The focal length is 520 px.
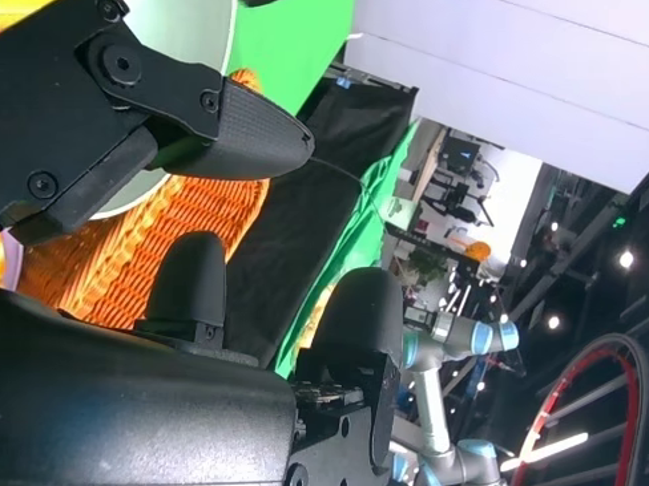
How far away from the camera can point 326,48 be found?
89.1 centimetres

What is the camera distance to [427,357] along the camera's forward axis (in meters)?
1.406

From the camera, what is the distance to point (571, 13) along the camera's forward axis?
6.246 feet

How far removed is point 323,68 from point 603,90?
165.7 centimetres

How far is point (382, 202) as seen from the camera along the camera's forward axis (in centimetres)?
131.3

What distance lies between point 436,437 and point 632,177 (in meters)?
1.681

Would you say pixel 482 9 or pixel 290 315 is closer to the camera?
pixel 290 315

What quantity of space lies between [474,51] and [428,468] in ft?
5.430

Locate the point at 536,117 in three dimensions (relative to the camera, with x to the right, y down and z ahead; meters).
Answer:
(0.937, -0.556, 2.337)

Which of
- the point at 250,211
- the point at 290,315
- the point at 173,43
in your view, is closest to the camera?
the point at 173,43

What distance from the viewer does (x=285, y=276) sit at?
1.039m

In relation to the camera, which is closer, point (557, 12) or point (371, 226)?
point (371, 226)

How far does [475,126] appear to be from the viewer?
2534 mm

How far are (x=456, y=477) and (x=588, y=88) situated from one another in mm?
1601

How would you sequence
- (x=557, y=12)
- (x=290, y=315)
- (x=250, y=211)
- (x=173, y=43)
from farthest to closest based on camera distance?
(x=557, y=12) → (x=290, y=315) → (x=250, y=211) → (x=173, y=43)

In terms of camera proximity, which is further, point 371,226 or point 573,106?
point 573,106

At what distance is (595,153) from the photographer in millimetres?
2371

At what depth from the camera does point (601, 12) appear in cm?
185.8

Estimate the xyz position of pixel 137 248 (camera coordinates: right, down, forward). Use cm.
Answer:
(-18.4, 0.6, 50.1)

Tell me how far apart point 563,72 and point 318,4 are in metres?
1.664

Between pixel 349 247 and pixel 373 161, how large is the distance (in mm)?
222

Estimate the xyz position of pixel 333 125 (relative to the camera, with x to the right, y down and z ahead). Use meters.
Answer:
(0.019, -0.283, 1.260)

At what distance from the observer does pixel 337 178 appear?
3.872ft
